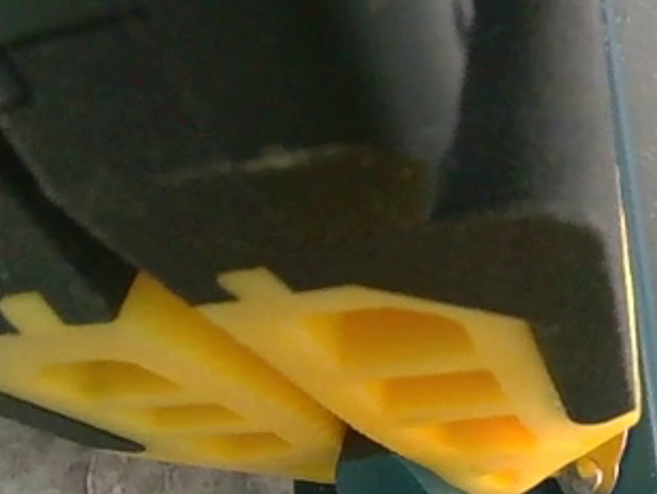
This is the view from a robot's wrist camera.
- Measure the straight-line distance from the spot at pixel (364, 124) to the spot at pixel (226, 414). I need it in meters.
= 0.043
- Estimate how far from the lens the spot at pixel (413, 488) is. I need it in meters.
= 0.074
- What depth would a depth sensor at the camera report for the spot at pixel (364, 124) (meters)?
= 0.034
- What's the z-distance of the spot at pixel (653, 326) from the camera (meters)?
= 0.105
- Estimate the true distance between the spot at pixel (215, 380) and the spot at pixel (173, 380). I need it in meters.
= 0.003
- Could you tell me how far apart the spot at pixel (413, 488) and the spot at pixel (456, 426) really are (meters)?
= 0.009
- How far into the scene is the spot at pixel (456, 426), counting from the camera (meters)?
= 0.069
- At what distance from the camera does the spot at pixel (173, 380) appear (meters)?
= 0.063
